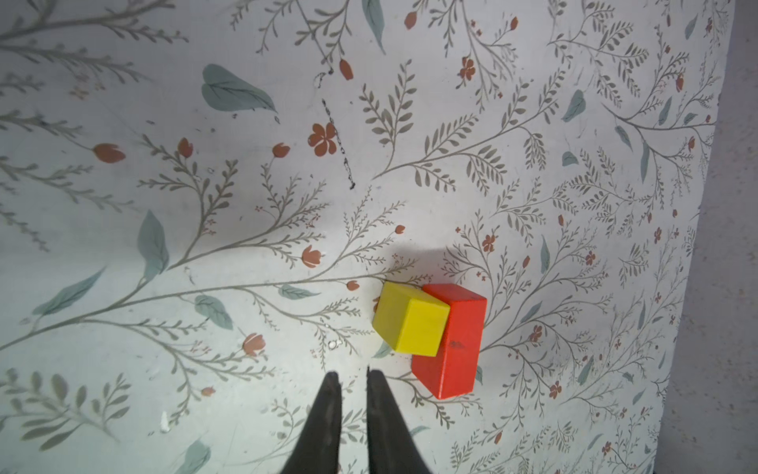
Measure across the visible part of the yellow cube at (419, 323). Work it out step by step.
Physical span ≈ 4.1 cm
Endpoints: (376, 311), (443, 331)
Span in pixels = √((443 − 376)² + (331 − 311)²) = 70 px
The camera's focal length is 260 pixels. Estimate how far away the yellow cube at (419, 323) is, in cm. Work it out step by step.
Depth = focal length × physical span ÷ span in pixels = 260 × 4.1 ÷ 70 = 15.2 cm
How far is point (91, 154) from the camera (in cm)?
10.8
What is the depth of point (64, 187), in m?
0.11
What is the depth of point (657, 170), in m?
0.28
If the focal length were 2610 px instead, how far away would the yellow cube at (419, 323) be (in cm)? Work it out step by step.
Depth = focal length × physical span ÷ span in pixels = 2610 × 4.1 ÷ 70 = 152.9 cm
